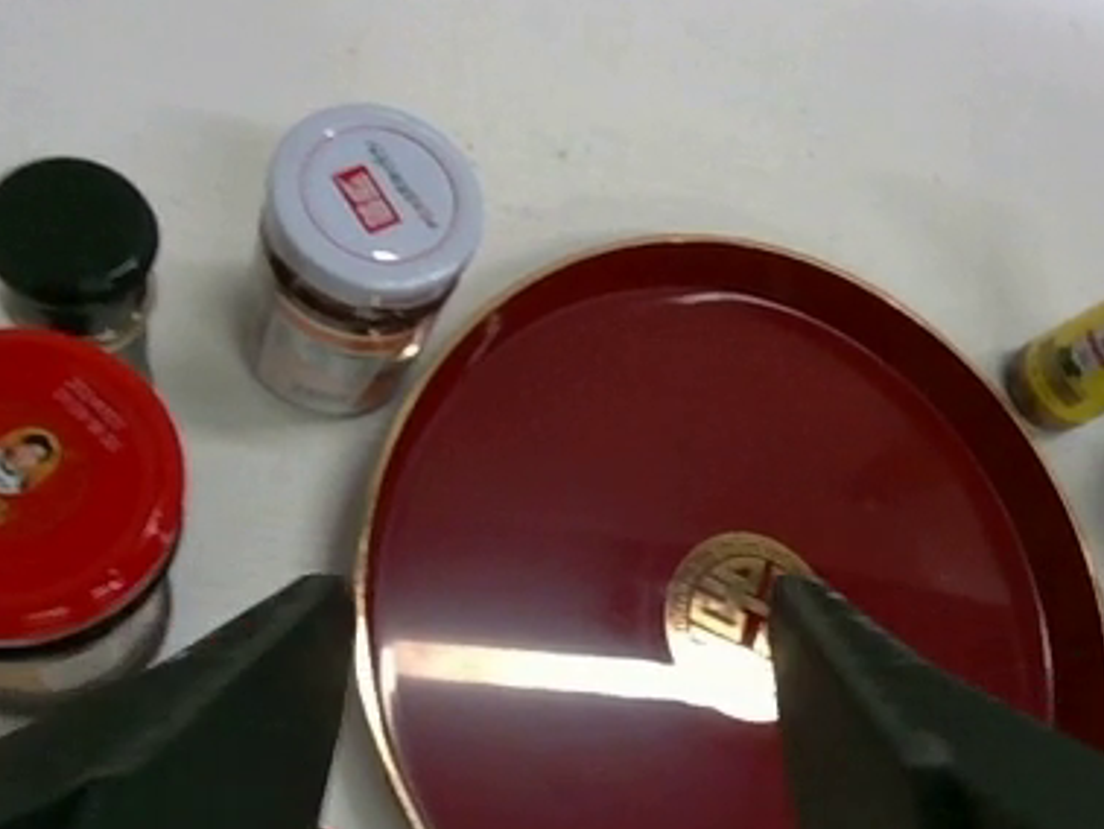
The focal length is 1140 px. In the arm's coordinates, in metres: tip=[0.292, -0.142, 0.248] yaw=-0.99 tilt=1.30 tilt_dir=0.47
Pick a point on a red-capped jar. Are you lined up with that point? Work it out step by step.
Red-capped jar: pixel (7, 465)
Spot straight below the gripper: (289, 802)
Gap right in the image: about -0.080 m
Gap up in the image: about 0.046 m
Image right, in the arm's axes = (cos(yaw), sin(yaw)) = (cos(-0.99), sin(-0.99)) = (0.549, -0.836)
Image up, in the arm's axes = (-sin(yaw), cos(yaw)) = (0.836, 0.549)
Move = gap right * image right + gap up * image up = -0.080 * (0.549, -0.836) + 0.046 * (0.836, 0.549) = (-0.005, 0.092) m
New position = tip + move = (0.292, -0.142) + (-0.005, 0.092) = (0.287, -0.050) m
Distance to move = sqrt((-0.005)^2 + 0.092^2) = 0.092 m
Lined up (within 0.02 m)? 0.092 >= 0.02, so no
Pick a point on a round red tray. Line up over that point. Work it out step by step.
Round red tray: pixel (681, 421)
Spot straight below the gripper: (289, 802)
Gap right in the image: about 0.134 m
Gap up in the image: about 0.149 m
Image right, in the arm's axes = (cos(yaw), sin(yaw)) = (cos(-0.99), sin(-0.99)) = (0.549, -0.836)
Image up, in the arm's axes = (-sin(yaw), cos(yaw)) = (0.836, 0.549)
Move = gap right * image right + gap up * image up = 0.134 * (0.549, -0.836) + 0.149 * (0.836, 0.549) = (0.198, -0.030) m
New position = tip + move = (0.292, -0.142) + (0.198, -0.030) = (0.490, -0.172) m
Distance to move = sqrt(0.198^2 + (-0.030)^2) = 0.200 m
Already lined up (within 0.02 m)? 0.200 >= 0.02, so no
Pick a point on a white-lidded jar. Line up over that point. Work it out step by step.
White-lidded jar: pixel (369, 237)
Spot straight below the gripper: (289, 802)
Gap right in the image: about -0.007 m, ignoring height (the point only appears right of the landing spot because of the viewpoint)
Gap up in the image: about 0.141 m
Image right, in the arm's axes = (cos(yaw), sin(yaw)) = (cos(-0.99), sin(-0.99)) = (0.549, -0.836)
Image up, in the arm's axes = (-sin(yaw), cos(yaw)) = (0.836, 0.549)
Move = gap right * image right + gap up * image up = -0.007 * (0.549, -0.836) + 0.141 * (0.836, 0.549) = (0.114, 0.083) m
New position = tip + move = (0.292, -0.142) + (0.114, 0.083) = (0.406, -0.059) m
Distance to move = sqrt(0.114^2 + 0.083^2) = 0.141 m
Already lined up (within 0.02 m)? 0.141 >= 0.02, so no
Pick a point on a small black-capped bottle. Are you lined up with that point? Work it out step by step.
Small black-capped bottle: pixel (65, 226)
Spot straight below the gripper: (289, 802)
Gap right in the image: about -0.082 m
Gap up in the image: about 0.121 m
Image right, in the arm's axes = (cos(yaw), sin(yaw)) = (cos(-0.99), sin(-0.99)) = (0.549, -0.836)
Image up, in the arm's axes = (-sin(yaw), cos(yaw)) = (0.836, 0.549)
Move = gap right * image right + gap up * image up = -0.082 * (0.549, -0.836) + 0.121 * (0.836, 0.549) = (0.056, 0.135) m
New position = tip + move = (0.292, -0.142) + (0.056, 0.135) = (0.348, -0.007) m
Distance to move = sqrt(0.056^2 + 0.135^2) = 0.146 m
Lined up (within 0.02 m)? 0.146 >= 0.02, so no
